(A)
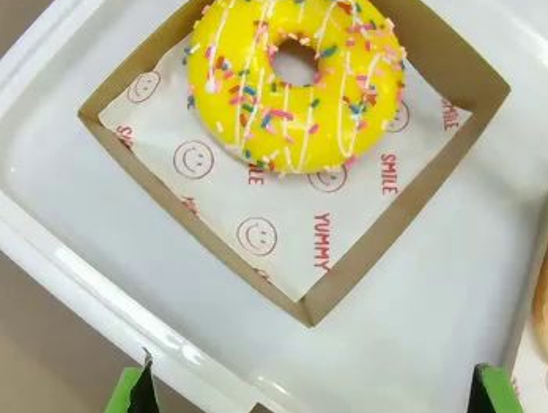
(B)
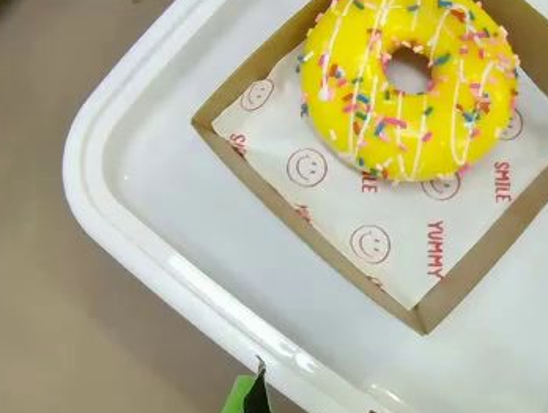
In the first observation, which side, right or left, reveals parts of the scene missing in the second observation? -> right
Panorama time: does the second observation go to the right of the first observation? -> no
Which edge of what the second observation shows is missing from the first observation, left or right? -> left
